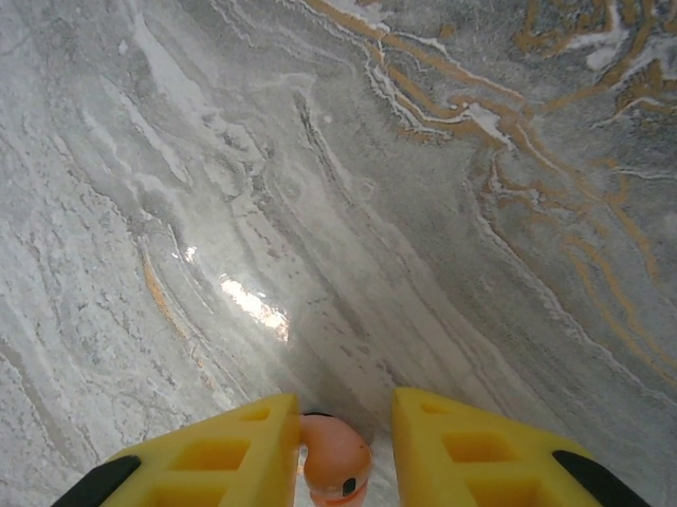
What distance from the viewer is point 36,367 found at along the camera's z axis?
11.9 cm

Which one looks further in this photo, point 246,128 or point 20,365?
point 20,365

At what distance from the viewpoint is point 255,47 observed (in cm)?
8.9

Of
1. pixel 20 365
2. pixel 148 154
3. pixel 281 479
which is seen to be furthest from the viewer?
pixel 20 365

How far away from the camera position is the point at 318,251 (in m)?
0.09

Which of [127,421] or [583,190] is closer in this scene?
[583,190]

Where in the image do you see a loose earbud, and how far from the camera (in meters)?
[333, 465], 0.086 meters

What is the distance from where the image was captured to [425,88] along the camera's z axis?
0.08 metres

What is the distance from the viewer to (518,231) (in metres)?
0.08

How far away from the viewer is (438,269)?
0.09 m

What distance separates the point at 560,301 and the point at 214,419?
0.234 feet

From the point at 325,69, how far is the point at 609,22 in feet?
0.17

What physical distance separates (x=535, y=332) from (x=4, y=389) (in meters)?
0.15

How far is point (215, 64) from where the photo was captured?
3.61 inches

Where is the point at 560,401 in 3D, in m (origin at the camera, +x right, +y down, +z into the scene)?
(0.046, 0.031, 0.085)

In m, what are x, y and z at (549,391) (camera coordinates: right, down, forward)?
(0.044, 0.029, 0.086)

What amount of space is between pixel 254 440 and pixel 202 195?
5.6cm

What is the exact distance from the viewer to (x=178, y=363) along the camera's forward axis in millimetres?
107
